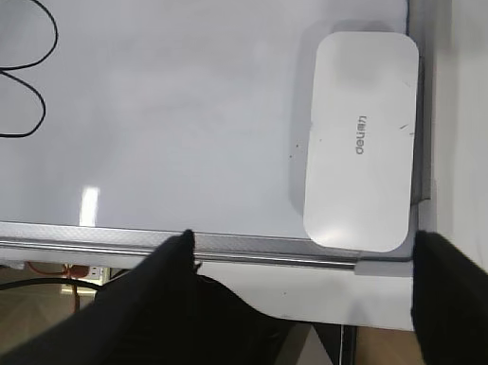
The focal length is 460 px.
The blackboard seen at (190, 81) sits 31.6 centimetres from the camera.
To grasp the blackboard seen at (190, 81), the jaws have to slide left.
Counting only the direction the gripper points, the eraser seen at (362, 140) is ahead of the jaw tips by 14.8 centimetres.
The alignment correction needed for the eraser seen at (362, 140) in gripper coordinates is 3.8 centimetres right and 2.3 centimetres down.
